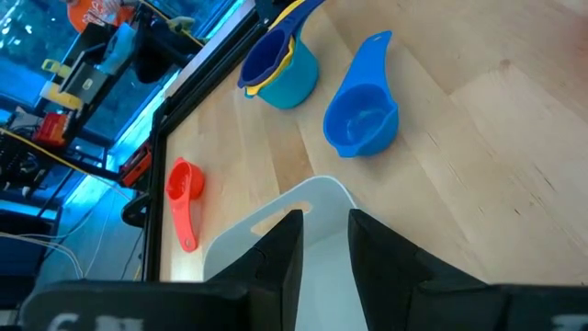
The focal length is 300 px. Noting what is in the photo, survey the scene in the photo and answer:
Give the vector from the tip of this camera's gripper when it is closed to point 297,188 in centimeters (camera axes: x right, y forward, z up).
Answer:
(-1.0, 9.7, 0.5)

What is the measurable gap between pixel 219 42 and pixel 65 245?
430.1 cm

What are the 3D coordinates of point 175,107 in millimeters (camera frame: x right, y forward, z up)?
(-245, 601, 124)

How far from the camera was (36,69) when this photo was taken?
2929mm

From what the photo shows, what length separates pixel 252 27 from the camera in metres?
0.490

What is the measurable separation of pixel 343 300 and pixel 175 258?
277 mm

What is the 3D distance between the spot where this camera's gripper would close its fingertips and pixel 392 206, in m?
0.151

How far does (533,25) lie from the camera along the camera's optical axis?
0.734 feet

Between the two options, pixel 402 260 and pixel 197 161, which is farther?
pixel 197 161

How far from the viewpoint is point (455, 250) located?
204 mm

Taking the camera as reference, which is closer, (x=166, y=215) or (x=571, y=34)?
(x=571, y=34)

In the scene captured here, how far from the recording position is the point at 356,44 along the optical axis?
13.50 inches

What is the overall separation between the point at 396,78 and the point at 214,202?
0.278 meters

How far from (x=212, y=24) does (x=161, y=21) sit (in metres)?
0.964

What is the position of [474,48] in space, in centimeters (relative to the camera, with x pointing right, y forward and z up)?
(14.9, 24.7, 10.1)

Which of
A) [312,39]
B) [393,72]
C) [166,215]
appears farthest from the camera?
[166,215]

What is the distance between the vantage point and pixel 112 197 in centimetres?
327.9

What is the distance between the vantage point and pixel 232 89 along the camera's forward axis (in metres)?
0.496

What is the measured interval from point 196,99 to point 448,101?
45.1 cm

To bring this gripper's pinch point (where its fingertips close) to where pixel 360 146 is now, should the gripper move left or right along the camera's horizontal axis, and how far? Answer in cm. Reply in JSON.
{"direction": "right", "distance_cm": 4.3}

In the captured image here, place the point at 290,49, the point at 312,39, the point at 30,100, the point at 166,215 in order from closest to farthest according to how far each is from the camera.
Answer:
the point at 290,49, the point at 312,39, the point at 166,215, the point at 30,100

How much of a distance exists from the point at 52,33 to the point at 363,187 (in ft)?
12.025

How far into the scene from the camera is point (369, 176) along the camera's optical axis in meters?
0.268

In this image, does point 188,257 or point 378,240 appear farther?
point 188,257

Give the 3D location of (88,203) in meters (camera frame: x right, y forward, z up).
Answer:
(-2.555, 3.615, -0.436)

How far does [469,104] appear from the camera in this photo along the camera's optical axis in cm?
23.3

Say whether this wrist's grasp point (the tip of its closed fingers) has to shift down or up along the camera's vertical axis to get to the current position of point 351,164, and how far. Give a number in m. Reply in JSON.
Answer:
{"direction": "up", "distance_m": 0.023}
